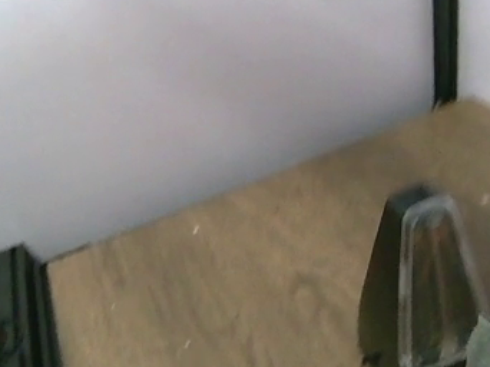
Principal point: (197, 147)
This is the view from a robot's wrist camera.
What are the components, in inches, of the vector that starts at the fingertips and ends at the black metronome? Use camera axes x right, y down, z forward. (6.8, 3.4, 13.3)
